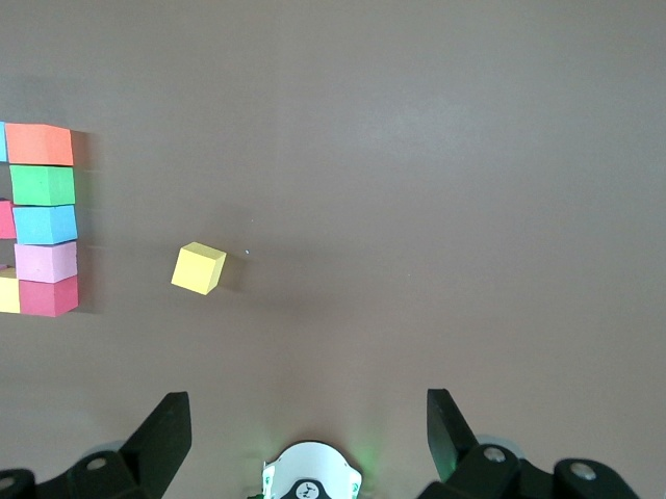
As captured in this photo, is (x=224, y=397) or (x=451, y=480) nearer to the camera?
(x=451, y=480)

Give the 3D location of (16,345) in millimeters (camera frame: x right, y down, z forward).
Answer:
(-599, 177, 748)

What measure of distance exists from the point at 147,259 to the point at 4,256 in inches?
10.35

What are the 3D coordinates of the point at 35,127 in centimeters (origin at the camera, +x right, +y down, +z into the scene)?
(-45.9, -19.0, 61.1)

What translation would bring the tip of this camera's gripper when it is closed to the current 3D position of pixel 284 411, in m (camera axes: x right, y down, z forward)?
(-0.085, 0.240, 0.589)

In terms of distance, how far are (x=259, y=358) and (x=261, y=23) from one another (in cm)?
56.3

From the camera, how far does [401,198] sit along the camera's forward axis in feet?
2.19

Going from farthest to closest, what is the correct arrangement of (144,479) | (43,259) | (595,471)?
(43,259) > (144,479) > (595,471)

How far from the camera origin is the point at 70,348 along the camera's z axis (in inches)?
29.32

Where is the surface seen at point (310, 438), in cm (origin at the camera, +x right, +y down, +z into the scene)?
(-4.7, 35.5, 76.1)

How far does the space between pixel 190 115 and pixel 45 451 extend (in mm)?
717

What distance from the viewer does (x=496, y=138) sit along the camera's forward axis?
64.5cm

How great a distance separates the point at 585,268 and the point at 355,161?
1.414ft

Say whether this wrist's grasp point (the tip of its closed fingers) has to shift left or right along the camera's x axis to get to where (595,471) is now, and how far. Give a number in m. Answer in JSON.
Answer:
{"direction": "right", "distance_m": 0.071}

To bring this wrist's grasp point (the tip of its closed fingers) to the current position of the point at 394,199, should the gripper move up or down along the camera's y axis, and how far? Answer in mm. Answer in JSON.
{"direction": "up", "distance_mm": 146}

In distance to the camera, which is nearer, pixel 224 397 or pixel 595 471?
pixel 595 471

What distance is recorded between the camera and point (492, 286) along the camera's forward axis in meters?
0.69

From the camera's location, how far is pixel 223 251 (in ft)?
2.29

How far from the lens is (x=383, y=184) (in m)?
0.67

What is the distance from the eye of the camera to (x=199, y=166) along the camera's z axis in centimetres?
67.1

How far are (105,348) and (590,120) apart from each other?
0.93 meters

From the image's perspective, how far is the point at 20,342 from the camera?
74.6 cm

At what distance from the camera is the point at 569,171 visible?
25.59 inches

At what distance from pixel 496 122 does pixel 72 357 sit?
2.822 feet

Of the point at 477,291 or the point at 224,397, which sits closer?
the point at 477,291

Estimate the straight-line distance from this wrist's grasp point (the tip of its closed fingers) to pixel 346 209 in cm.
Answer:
52.9

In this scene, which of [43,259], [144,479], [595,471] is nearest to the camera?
[595,471]
